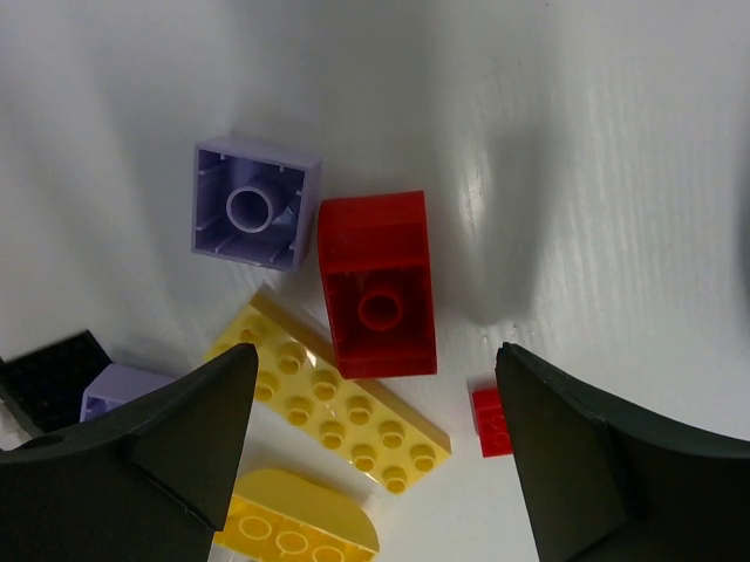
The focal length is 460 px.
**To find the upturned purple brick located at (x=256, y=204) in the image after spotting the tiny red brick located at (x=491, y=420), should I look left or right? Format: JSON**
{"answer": "left"}

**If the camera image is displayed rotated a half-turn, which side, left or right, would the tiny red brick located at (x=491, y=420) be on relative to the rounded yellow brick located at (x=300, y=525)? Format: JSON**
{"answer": "left"}

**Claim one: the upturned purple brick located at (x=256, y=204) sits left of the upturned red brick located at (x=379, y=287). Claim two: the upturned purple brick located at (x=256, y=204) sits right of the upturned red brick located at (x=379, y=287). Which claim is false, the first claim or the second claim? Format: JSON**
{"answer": "the second claim"}

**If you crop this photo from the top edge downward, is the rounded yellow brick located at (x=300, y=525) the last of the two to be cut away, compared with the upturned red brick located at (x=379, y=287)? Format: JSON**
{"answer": "yes"}

